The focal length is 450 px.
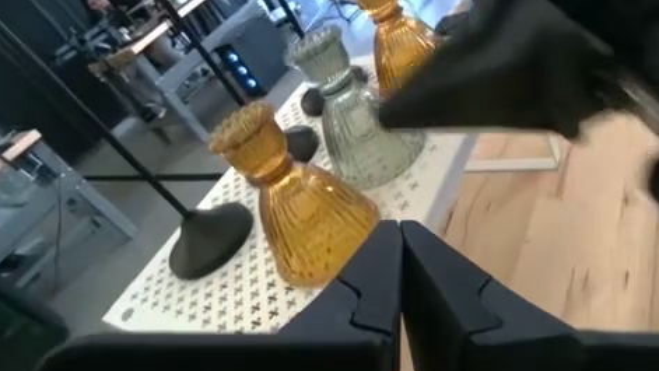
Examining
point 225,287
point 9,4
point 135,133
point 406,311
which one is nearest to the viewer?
point 406,311

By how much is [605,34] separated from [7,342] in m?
2.580

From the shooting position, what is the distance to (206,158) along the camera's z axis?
135.77 inches

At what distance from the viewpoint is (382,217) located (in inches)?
10.71

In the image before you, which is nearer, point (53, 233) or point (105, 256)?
point (105, 256)

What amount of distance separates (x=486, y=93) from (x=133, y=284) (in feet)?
1.035

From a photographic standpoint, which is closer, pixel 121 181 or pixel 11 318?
pixel 11 318

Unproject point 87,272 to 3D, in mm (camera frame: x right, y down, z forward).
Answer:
(-1475, 528, 2884)

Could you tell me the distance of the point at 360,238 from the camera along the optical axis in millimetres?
255

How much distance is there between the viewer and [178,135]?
13.848 feet

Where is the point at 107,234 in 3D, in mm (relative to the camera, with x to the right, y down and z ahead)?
(-1526, 334, 3232)

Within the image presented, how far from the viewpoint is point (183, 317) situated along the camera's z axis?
0.311 m

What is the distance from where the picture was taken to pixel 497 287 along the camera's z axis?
0.231 feet

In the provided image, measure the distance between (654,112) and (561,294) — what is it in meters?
0.263

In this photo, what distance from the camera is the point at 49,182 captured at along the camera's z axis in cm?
282.5

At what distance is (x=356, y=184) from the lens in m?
0.302

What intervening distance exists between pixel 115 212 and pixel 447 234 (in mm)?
2979

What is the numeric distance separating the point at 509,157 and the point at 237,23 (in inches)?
145.76

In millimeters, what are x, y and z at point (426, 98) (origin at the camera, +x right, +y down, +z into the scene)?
(40, -36, 183)

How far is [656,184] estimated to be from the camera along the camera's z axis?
13.1 centimetres

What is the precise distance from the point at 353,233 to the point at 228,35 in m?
3.767

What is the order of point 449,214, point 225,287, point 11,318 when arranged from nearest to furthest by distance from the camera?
point 225,287 → point 449,214 → point 11,318
